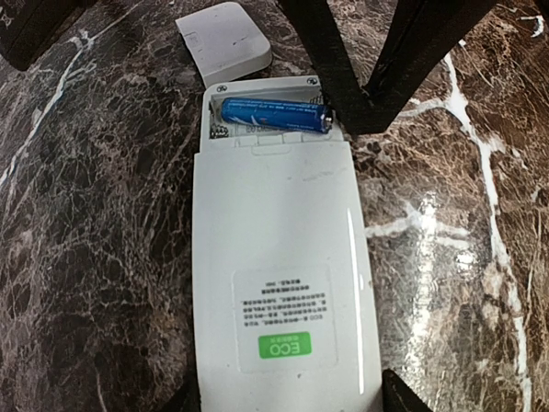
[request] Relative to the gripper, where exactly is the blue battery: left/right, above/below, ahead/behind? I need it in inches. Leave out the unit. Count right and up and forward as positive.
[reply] (+0, +3, +2)
